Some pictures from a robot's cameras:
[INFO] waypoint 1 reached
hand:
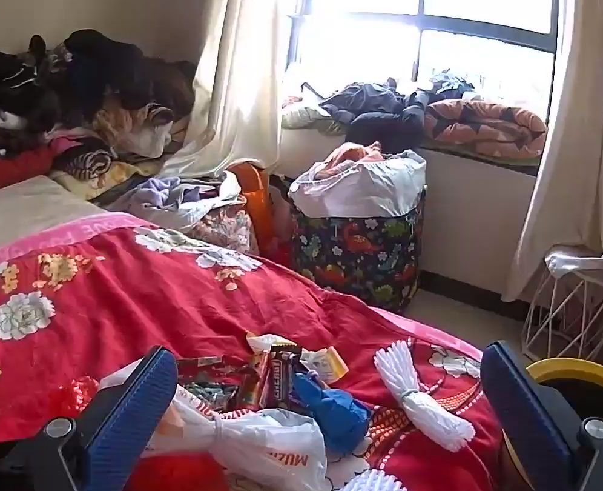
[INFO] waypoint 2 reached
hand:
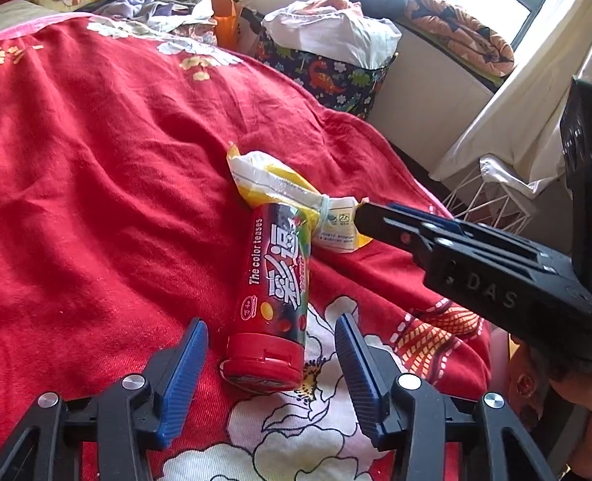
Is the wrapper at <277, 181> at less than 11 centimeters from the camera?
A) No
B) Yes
A) No
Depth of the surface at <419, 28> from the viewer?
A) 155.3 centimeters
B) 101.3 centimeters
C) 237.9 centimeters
B) 101.3 centimeters
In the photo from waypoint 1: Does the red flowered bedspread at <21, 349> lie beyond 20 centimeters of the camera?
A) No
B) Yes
B) Yes
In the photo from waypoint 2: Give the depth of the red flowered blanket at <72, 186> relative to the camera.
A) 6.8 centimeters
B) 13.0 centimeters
B) 13.0 centimeters
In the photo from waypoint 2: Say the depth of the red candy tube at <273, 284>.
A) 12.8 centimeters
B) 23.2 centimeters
A) 12.8 centimeters
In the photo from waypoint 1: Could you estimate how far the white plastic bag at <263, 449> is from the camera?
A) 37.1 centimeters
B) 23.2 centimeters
B) 23.2 centimeters
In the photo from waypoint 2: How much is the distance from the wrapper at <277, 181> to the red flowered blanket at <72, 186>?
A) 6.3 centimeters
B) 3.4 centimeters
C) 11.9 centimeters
C) 11.9 centimeters
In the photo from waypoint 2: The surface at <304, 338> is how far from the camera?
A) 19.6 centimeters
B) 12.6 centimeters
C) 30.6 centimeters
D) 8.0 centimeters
B) 12.6 centimeters
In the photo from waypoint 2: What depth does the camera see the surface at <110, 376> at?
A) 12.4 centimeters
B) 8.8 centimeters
B) 8.8 centimeters
